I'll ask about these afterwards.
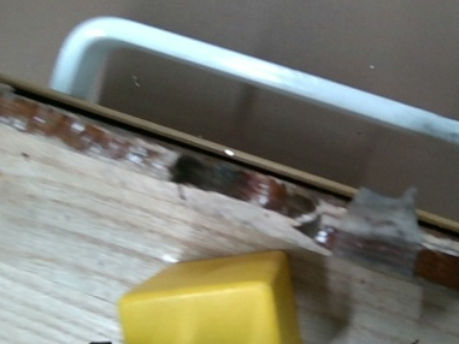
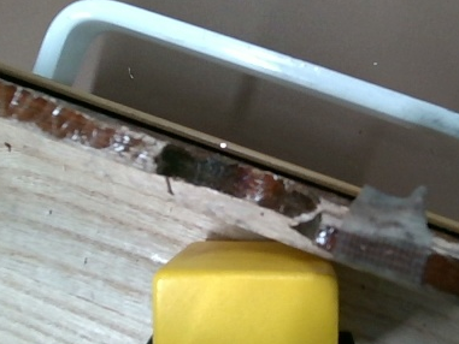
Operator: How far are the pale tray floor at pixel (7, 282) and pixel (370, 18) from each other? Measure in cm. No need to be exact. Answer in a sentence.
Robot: Pixel (370, 18) lies at a distance from the pale tray floor at pixel (7, 282) of about 23 cm.
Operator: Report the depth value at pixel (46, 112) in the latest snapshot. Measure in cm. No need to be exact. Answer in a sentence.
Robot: The scene depth at pixel (46, 112) in the latest snapshot is 12 cm.
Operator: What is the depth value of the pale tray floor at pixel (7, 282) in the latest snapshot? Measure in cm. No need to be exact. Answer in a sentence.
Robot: The distance between the lens and the pale tray floor at pixel (7, 282) in the latest snapshot is 20 cm.
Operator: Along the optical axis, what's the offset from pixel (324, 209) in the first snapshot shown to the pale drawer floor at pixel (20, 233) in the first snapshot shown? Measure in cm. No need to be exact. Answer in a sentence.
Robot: The distance from the camera to the pale drawer floor at pixel (20, 233) in the first snapshot shown minus the distance to pixel (324, 209) in the first snapshot shown comes out to 9 cm.
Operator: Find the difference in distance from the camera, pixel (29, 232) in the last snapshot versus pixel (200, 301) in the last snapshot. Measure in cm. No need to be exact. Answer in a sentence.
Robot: The difference in camera distance, pixel (29, 232) in the last snapshot minus pixel (200, 301) in the last snapshot, is 7 cm.
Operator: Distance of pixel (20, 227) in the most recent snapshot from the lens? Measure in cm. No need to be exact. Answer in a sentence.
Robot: Pixel (20, 227) in the most recent snapshot appears at a camera distance of 20 cm.
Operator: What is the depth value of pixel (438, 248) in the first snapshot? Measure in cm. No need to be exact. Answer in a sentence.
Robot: The distance between the lens and pixel (438, 248) in the first snapshot is 11 cm.
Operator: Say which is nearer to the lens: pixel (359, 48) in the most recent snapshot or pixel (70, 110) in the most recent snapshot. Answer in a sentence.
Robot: Of pixel (359, 48) in the most recent snapshot and pixel (70, 110) in the most recent snapshot, nearest the camera position is pixel (70, 110) in the most recent snapshot.
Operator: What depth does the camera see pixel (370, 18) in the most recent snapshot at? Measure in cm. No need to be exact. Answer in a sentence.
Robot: Pixel (370, 18) in the most recent snapshot sits 27 cm from the camera.
